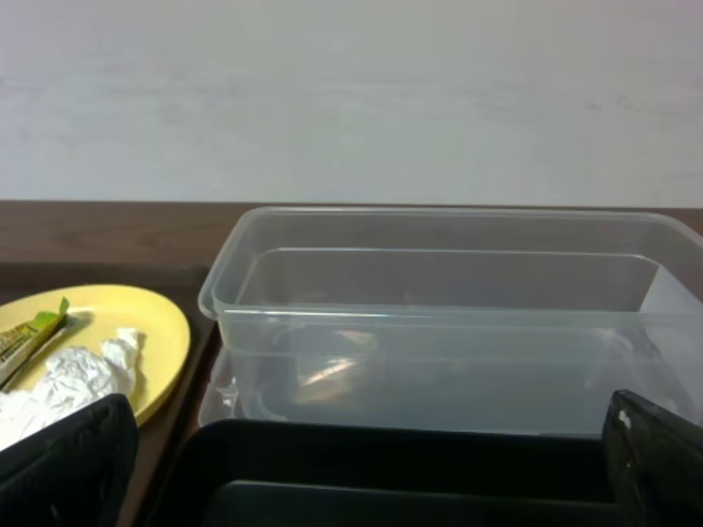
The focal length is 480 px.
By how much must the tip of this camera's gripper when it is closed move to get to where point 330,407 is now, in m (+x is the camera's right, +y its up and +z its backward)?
(-0.015, -0.057, -0.206)

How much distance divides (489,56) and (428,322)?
1.292ft

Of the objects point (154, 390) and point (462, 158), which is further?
point (462, 158)

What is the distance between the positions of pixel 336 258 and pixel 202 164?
1.009 feet

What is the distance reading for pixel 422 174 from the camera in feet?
1.957

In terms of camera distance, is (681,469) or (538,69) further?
(538,69)

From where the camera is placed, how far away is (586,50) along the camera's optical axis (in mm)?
519

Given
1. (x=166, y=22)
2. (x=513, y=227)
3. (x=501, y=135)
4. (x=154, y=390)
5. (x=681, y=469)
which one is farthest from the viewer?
(x=501, y=135)

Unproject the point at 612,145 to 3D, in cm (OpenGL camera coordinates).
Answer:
(32.1, 14.5, -57.2)

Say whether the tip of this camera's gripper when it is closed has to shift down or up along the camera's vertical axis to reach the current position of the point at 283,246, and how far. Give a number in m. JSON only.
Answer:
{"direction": "up", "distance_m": 0.047}

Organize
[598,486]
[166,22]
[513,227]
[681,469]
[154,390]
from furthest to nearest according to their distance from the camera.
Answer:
[166,22] → [513,227] → [154,390] → [598,486] → [681,469]

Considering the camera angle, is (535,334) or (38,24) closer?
(535,334)

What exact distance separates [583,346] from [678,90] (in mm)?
449

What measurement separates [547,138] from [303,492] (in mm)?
490

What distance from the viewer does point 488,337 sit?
26.1cm

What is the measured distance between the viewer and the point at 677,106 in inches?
21.52

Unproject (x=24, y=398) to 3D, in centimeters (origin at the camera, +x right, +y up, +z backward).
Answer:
(-21.1, -8.7, -30.8)

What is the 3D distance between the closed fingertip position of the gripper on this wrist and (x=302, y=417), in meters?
0.218

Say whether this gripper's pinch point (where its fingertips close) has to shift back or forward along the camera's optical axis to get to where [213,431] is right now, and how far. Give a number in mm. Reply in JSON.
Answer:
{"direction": "forward", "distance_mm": 161}

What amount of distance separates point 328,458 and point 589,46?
51.4 cm

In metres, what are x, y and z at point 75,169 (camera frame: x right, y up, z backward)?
(-0.349, 0.120, -0.603)

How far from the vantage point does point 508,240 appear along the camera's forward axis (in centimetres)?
36.6

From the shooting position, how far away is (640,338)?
25.6cm

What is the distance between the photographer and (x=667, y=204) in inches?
23.94

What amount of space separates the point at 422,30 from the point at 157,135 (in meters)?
0.335

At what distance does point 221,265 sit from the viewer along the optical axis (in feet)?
0.934

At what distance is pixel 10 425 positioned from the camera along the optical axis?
0.295 m
